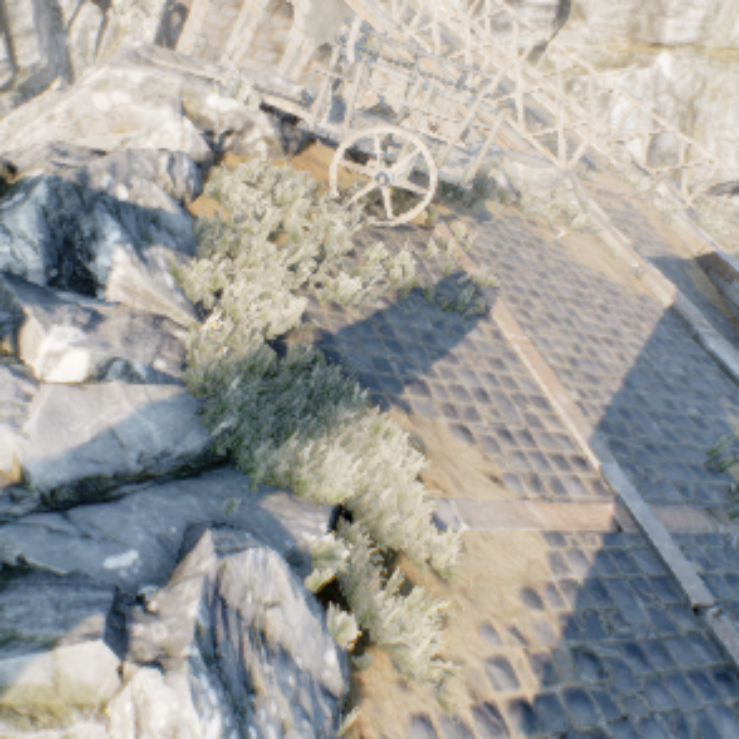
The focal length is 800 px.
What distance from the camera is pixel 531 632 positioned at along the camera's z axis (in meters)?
5.59

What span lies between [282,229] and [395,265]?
1.23m

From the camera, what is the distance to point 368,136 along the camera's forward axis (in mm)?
8982

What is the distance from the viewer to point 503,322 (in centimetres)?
873

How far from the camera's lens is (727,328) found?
46.7ft

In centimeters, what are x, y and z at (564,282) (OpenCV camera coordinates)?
(259, -120, 1063)

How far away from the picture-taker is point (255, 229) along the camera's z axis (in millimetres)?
7405

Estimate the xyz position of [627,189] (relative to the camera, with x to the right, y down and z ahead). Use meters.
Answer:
(5.20, -3.68, 15.86)

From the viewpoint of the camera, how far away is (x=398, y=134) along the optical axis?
8470 mm

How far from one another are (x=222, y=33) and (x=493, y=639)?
23647 millimetres

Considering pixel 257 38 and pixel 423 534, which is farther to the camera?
pixel 257 38

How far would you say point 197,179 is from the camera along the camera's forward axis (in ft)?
25.5

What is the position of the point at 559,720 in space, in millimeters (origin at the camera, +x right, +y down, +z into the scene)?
(1137, 2055, 5159)

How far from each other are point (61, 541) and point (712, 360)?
9.33 m

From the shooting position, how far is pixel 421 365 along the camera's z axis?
7395 mm

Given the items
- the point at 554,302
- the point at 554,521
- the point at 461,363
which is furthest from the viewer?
the point at 554,302

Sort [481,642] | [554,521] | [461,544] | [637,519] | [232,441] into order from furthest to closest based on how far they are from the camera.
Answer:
[637,519] > [554,521] > [461,544] > [481,642] > [232,441]

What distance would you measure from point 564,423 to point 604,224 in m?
6.23

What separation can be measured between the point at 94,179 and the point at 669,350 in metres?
7.53

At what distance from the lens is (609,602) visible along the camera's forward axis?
20.3 feet

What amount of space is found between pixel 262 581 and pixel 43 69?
2331cm

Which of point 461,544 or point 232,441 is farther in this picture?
point 461,544

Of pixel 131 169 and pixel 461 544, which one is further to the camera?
pixel 131 169
